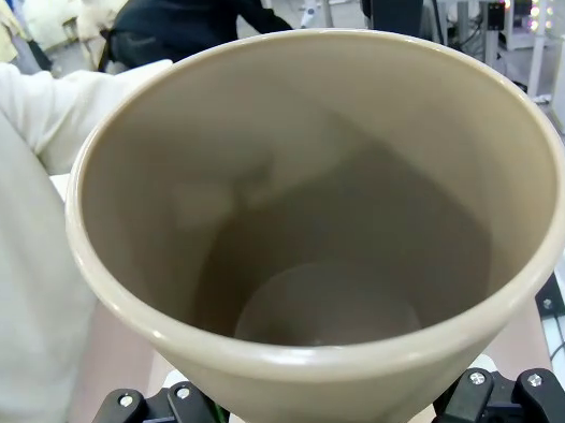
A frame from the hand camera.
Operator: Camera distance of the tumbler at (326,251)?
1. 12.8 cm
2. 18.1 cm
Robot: 1
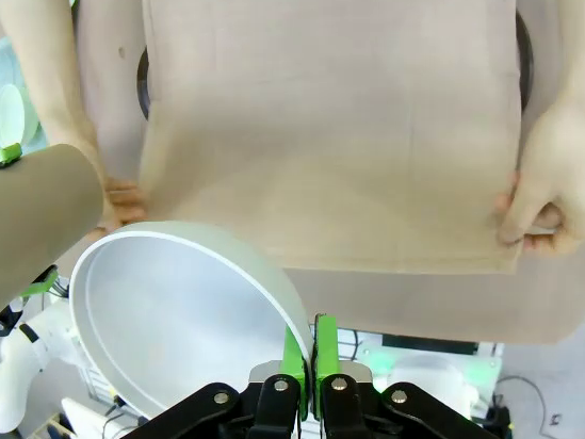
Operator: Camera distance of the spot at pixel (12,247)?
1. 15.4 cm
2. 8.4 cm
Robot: 1
